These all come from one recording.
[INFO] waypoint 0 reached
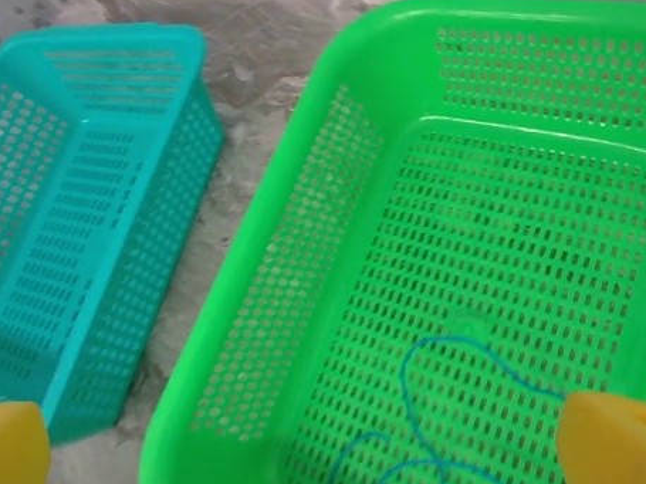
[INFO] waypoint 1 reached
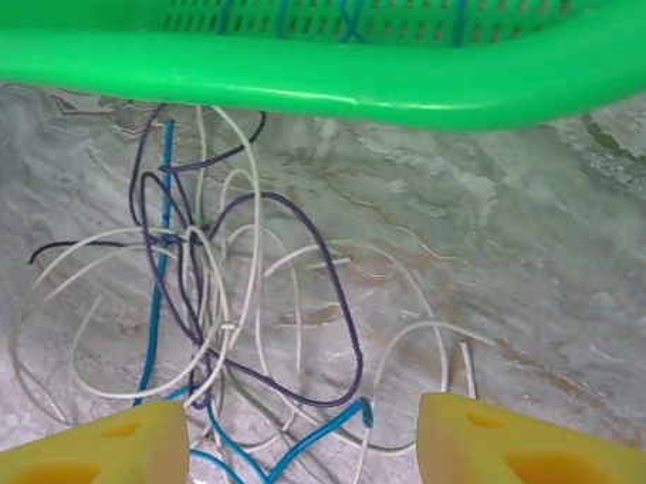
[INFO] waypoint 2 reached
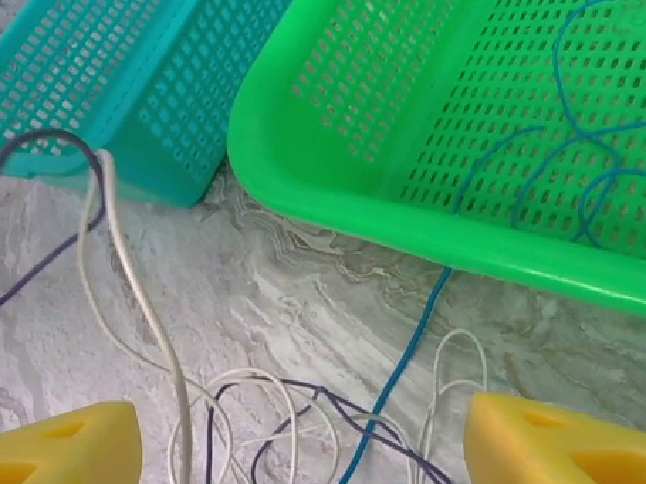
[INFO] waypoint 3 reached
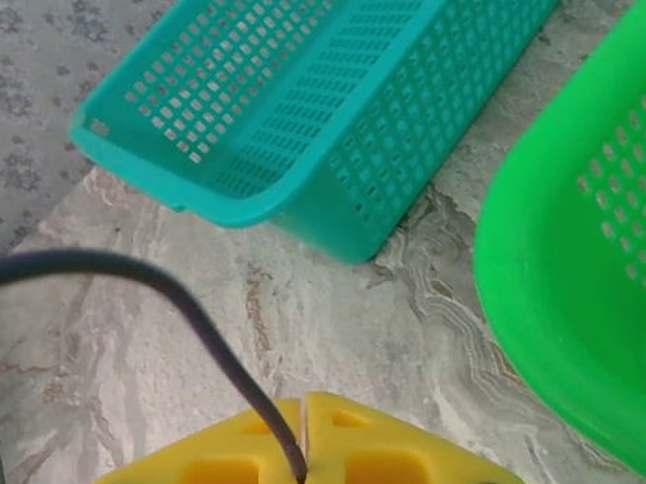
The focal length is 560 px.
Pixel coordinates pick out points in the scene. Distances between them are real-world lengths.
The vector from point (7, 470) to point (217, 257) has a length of 20.3 centimeters.
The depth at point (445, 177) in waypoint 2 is 29.9 centimeters.
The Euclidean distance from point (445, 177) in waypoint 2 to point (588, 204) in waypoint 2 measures 7.3 centimeters.
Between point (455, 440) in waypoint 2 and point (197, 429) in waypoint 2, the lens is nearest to point (455, 440) in waypoint 2.
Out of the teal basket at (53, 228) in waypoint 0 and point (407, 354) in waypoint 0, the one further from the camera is the teal basket at (53, 228) in waypoint 0.
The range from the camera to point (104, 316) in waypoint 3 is 41.5 centimeters.
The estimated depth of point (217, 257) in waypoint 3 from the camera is 38.7 centimeters.
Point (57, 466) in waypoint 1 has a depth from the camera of 7.1 centimeters.
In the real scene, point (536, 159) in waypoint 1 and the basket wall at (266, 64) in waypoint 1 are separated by 10.8 centimeters, point to point.
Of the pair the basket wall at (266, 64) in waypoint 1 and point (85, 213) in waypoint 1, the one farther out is point (85, 213) in waypoint 1.
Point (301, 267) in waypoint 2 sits 32.0 centimeters from the camera.
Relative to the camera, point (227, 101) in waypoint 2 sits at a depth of 38.0 centimeters.
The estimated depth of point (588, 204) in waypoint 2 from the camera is 25.4 centimeters.
